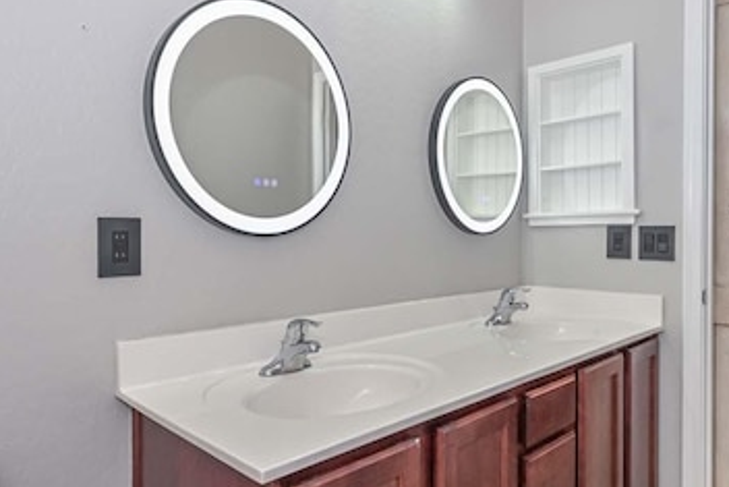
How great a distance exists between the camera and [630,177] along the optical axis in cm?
188

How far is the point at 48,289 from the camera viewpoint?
103 cm

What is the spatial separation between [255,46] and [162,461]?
0.95 meters

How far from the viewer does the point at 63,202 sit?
104 cm

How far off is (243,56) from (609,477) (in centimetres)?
152

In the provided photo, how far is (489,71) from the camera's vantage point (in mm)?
2015

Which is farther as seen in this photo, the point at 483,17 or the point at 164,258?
the point at 483,17

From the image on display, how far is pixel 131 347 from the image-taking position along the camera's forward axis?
112 centimetres

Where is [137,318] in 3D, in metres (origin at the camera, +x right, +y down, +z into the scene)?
(-0.48, 0.16, 1.14)

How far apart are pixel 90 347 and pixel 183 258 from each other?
0.85ft

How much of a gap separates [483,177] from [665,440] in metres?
1.08

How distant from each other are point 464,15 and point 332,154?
2.77 feet

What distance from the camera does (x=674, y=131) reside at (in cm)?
180

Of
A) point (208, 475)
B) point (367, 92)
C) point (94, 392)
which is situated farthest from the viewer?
point (367, 92)

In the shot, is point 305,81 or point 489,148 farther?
point 489,148

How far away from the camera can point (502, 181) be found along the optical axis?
80.4 inches

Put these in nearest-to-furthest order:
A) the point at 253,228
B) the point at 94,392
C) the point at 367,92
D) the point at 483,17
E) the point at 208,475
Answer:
the point at 208,475 < the point at 94,392 < the point at 253,228 < the point at 367,92 < the point at 483,17

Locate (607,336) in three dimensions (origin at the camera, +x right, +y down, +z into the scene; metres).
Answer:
(0.74, 0.28, 1.66)

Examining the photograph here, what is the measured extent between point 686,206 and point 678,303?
32 cm

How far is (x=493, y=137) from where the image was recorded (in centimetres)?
200

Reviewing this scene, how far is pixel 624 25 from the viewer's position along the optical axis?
191cm

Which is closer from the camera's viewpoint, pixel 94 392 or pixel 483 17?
pixel 94 392

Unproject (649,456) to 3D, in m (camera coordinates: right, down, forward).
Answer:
(0.93, 0.70, 1.80)
